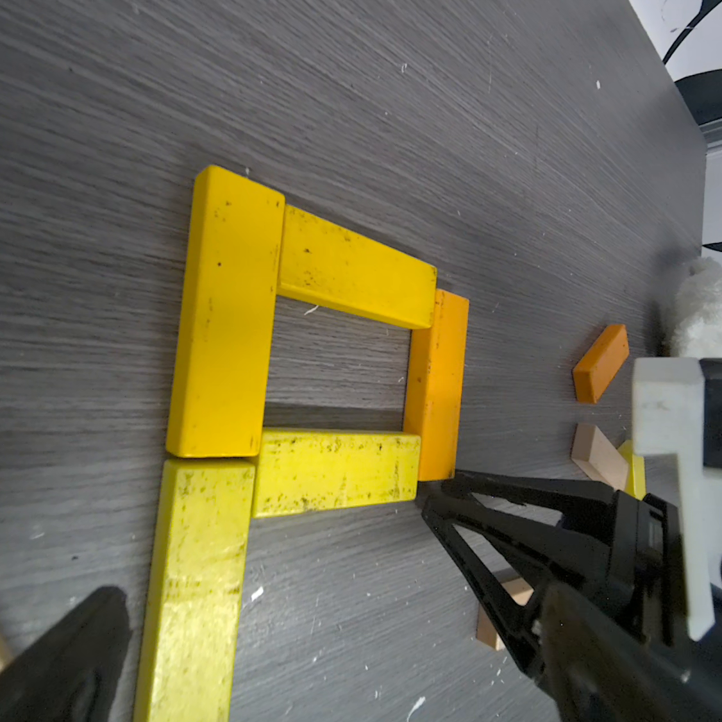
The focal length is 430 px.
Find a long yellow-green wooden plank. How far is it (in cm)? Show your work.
Position in the image: (181, 706)
Endpoints: (146, 609), (238, 619)
Size in pixels = √((238 - 146)² + (619 - 609)²) = 93 px
Physical size ≈ 3.1 cm
Distance = focal length · physical size / size in pixels = 430 · 3.1 / 93 = 14.3 cm
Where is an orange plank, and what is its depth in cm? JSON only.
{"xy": [438, 345], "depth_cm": 21.7}
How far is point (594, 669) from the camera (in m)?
0.077
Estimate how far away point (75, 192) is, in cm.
12.8
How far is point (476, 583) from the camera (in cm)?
20.5
